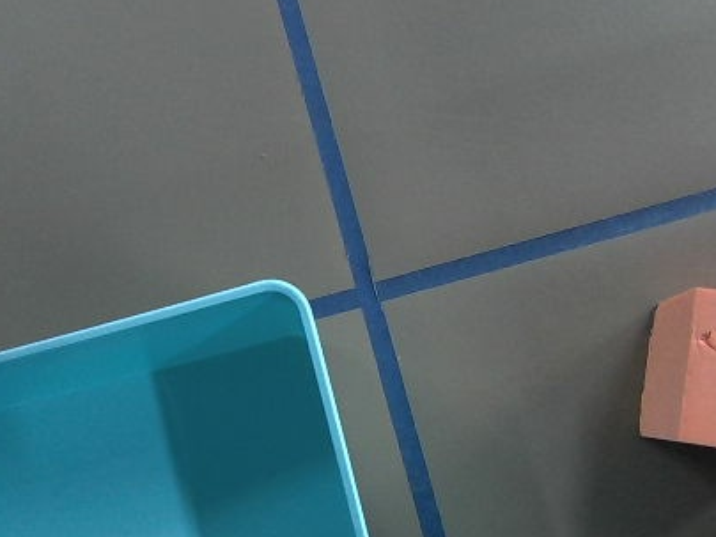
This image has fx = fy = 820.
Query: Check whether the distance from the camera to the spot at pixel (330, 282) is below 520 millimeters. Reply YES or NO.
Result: YES.
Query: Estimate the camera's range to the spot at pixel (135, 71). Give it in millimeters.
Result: The camera is 418 millimeters from the spot at pixel (135, 71).
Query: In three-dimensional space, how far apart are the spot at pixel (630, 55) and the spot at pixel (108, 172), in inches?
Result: That's roughly 10 inches.
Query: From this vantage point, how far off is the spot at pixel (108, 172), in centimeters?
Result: About 41 centimeters.
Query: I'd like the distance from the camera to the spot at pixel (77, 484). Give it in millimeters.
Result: 386 millimeters, roughly.
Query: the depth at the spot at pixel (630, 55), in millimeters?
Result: Depth: 404 millimeters.
